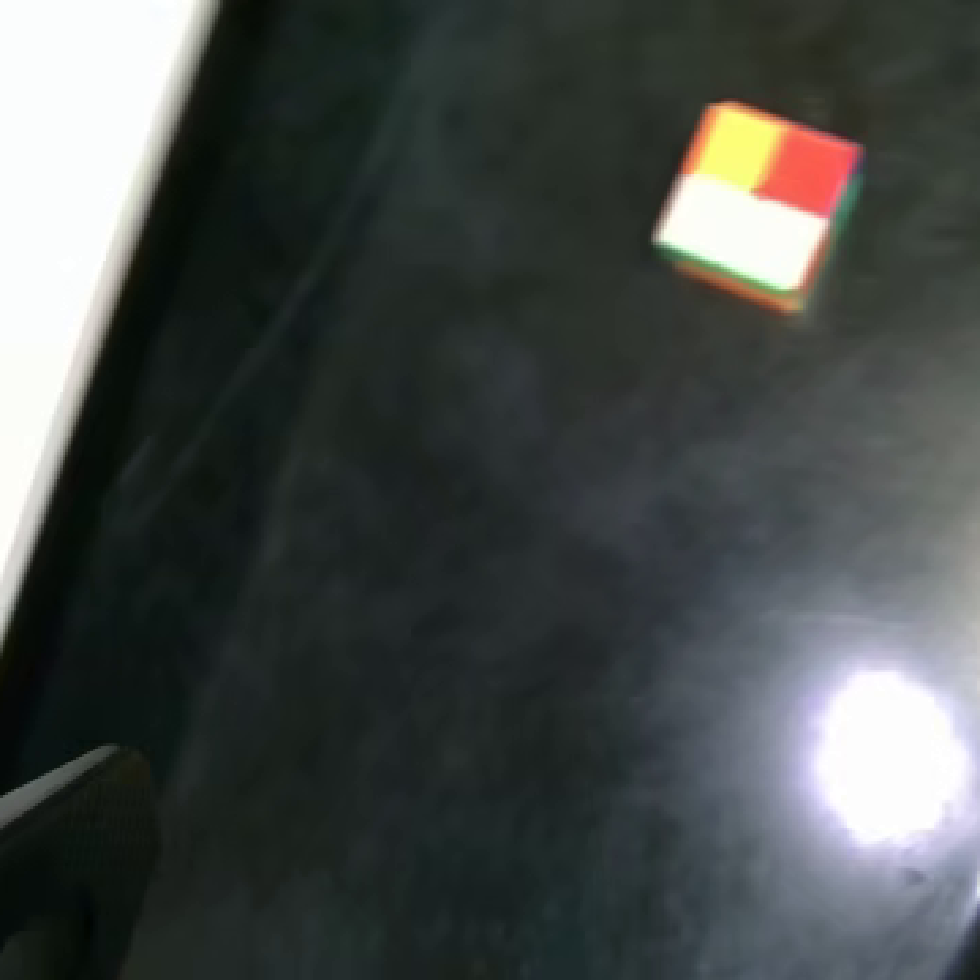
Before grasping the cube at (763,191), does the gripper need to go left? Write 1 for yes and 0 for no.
0
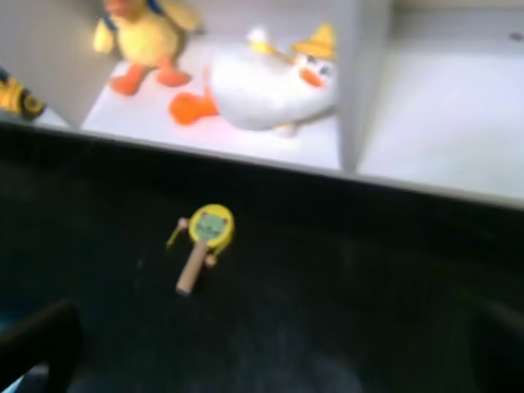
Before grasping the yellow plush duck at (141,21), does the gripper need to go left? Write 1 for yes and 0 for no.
1
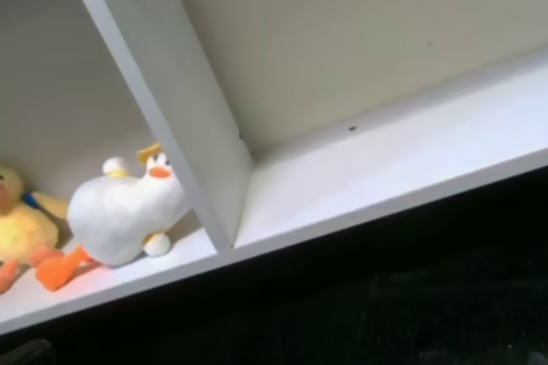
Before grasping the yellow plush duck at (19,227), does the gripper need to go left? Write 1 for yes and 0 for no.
1
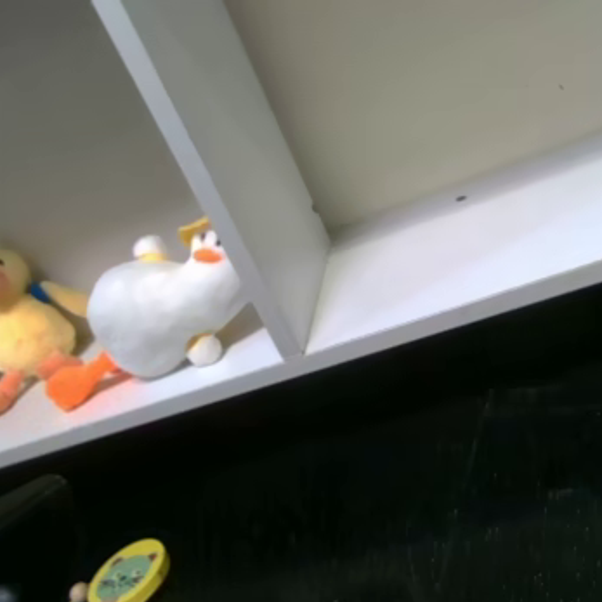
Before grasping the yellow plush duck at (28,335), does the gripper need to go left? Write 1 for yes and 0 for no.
1
